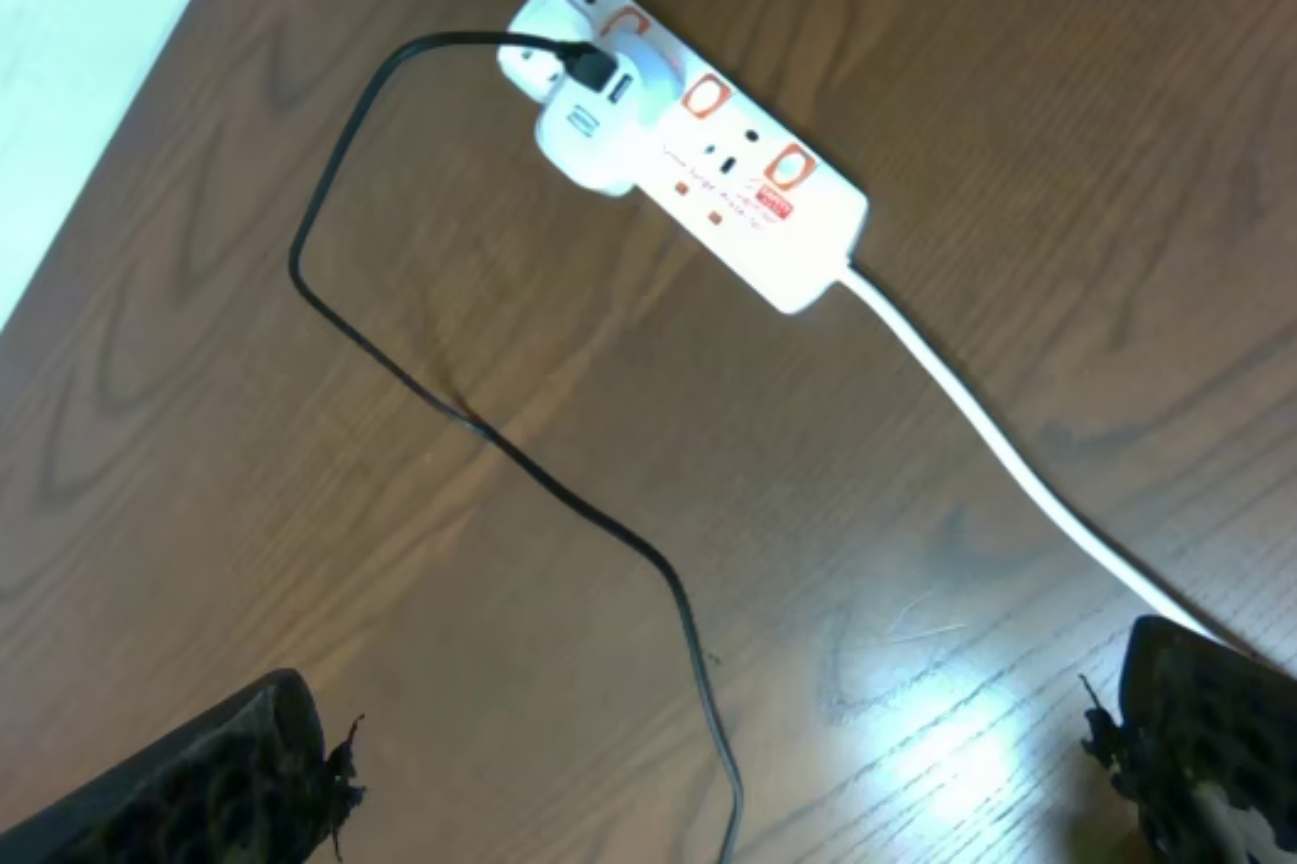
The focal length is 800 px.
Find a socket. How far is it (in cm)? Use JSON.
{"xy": [737, 179], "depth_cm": 37.6}
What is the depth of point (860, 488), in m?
0.394
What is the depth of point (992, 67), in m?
0.362
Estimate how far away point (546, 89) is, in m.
0.399
